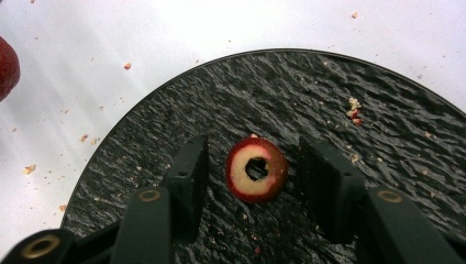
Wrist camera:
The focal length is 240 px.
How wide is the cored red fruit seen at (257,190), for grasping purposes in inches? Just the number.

1.0

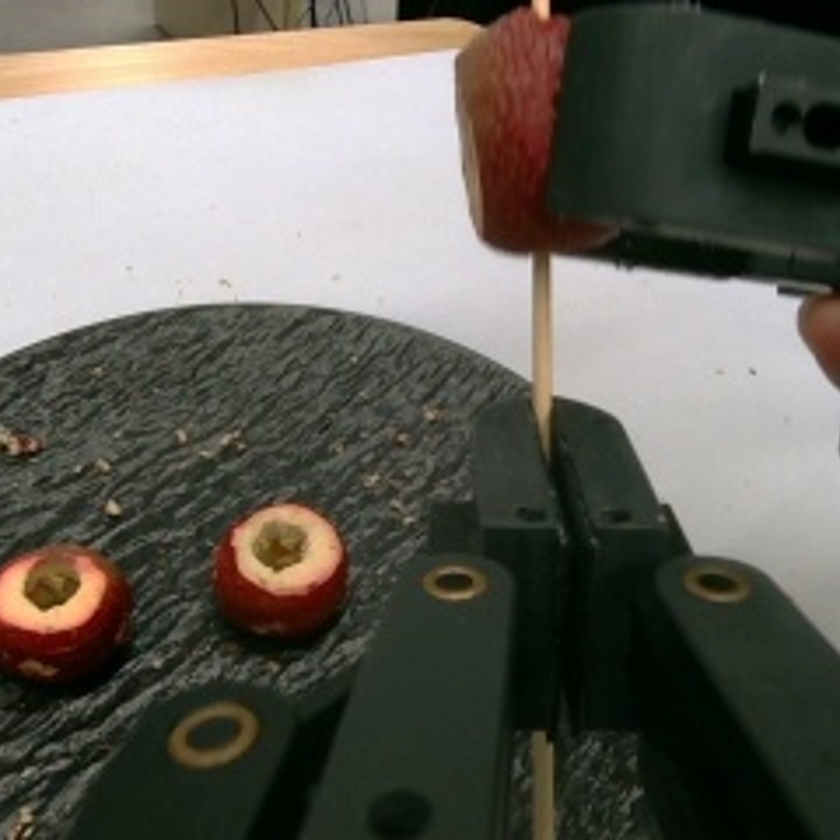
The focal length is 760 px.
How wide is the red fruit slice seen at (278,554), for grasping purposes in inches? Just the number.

1.1

